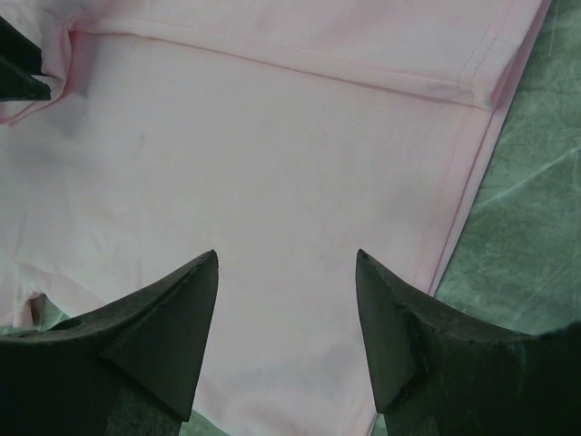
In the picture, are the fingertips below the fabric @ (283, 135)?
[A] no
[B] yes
B
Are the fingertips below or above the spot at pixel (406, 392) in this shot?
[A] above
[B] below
A
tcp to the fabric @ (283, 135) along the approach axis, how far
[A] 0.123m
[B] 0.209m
A
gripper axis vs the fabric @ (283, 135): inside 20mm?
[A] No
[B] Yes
A
